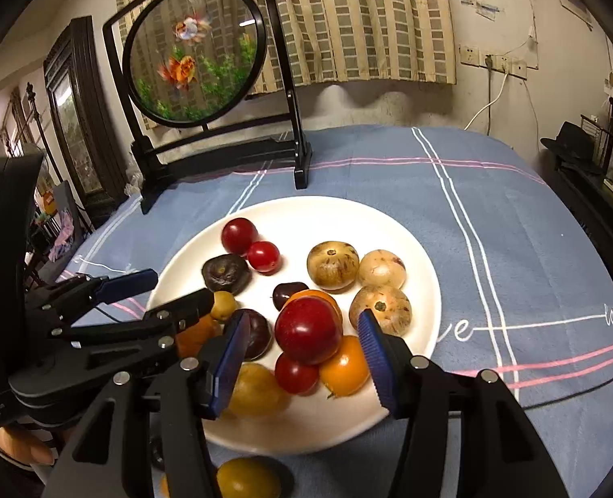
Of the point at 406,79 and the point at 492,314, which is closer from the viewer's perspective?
the point at 492,314

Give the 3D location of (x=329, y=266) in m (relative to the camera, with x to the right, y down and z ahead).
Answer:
(0.018, 0.014, 0.197)

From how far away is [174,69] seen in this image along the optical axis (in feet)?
1.018

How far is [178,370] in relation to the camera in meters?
0.068

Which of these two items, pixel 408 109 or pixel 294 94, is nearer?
pixel 294 94

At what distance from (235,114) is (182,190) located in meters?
0.738

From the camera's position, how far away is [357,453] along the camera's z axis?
11.6 centimetres

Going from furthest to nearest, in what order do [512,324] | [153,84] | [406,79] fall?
1. [406,79]
2. [153,84]
3. [512,324]

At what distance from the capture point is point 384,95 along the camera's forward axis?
2.685 feet

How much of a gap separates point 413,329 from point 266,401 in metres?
0.111

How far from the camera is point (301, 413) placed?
0.456 ft

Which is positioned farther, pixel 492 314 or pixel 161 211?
pixel 161 211

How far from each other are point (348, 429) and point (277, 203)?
0.784 ft

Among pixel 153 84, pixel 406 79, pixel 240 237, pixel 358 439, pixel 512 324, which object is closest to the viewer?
pixel 358 439

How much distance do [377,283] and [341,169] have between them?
24.8 cm

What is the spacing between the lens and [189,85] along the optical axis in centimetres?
33.5

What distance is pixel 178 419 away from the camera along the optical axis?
0.048 m

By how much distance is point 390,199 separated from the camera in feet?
0.971

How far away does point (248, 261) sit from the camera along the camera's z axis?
0.844ft

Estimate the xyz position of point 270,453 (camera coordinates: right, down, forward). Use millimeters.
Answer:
(-20, 114, 103)

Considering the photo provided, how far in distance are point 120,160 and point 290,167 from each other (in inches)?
56.21

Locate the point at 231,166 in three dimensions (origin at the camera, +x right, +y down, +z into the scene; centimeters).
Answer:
(-14.3, -15.8, 44.1)

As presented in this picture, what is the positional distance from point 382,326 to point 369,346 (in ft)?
0.201
